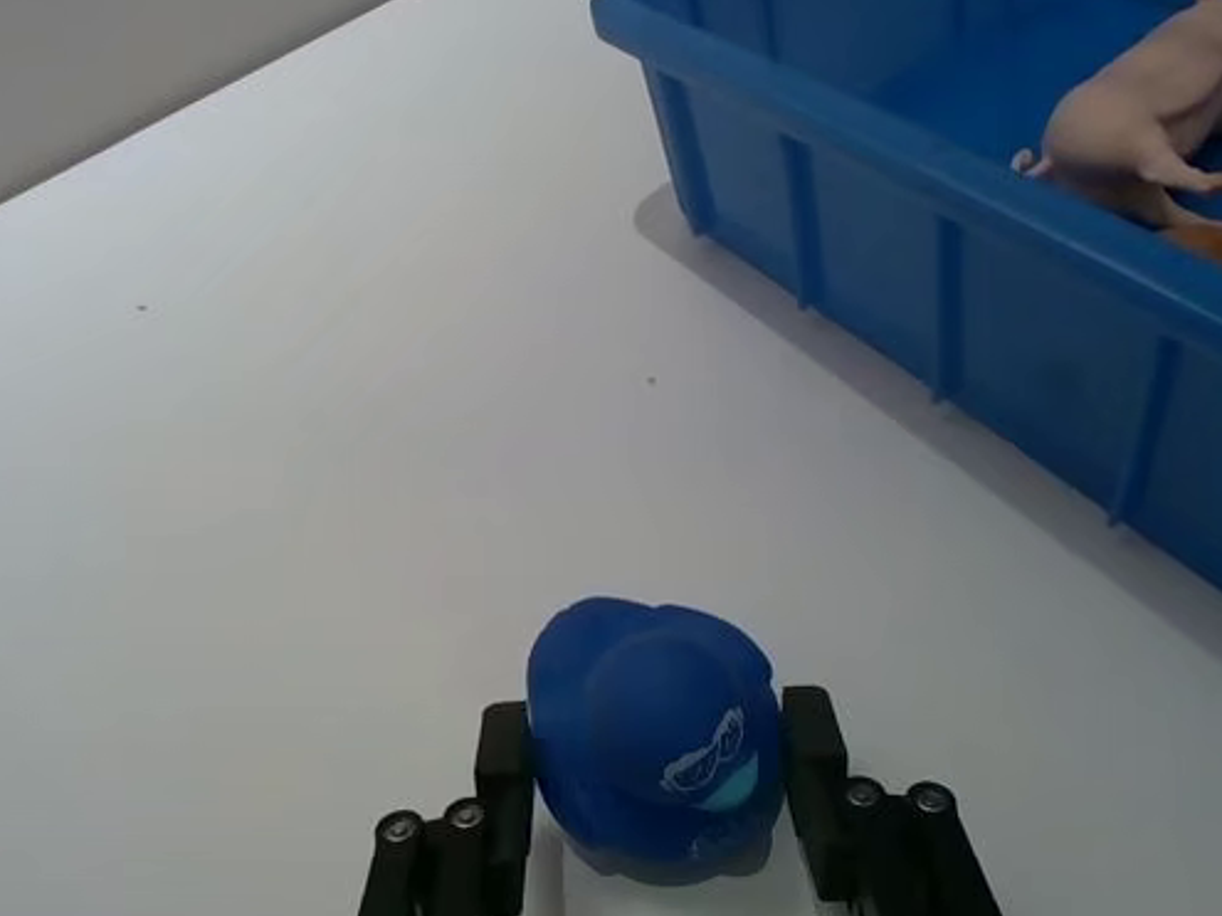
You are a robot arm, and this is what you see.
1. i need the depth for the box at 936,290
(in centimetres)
19.0
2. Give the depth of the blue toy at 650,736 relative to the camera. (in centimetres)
14.0
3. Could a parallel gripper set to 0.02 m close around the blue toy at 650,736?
Nope
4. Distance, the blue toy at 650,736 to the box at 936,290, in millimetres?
104
